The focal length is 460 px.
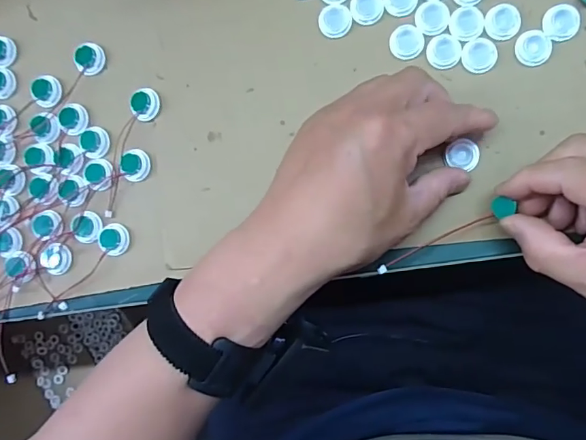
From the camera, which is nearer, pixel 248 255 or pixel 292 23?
pixel 248 255

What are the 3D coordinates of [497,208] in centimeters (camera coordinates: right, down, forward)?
(12.9, -0.7, 28.0)

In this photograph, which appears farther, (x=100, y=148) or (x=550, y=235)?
(x=100, y=148)

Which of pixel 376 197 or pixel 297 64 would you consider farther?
pixel 297 64

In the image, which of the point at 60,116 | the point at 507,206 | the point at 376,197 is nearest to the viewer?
the point at 376,197

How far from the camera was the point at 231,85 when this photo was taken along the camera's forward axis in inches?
13.61

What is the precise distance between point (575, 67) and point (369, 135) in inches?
6.49

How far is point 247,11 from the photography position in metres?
0.34

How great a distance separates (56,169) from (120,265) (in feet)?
0.28

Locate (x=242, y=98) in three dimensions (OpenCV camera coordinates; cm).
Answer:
(-3.4, -8.6, 34.3)

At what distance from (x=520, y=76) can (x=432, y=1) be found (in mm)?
78

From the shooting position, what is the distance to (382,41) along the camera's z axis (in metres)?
0.32

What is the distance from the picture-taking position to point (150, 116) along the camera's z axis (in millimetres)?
353

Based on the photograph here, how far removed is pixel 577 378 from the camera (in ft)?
1.24

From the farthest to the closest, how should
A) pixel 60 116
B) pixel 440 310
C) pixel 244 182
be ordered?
1. pixel 440 310
2. pixel 60 116
3. pixel 244 182

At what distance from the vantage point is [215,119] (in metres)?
0.35

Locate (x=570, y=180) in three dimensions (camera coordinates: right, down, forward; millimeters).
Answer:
(149, -21, 235)

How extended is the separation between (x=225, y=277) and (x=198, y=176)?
10.9 cm

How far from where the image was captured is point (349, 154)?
0.24 m

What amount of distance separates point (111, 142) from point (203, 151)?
7.0 cm

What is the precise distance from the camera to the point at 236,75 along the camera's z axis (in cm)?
34.5

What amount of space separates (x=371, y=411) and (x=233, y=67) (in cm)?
29.7

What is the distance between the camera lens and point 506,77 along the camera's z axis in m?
0.30
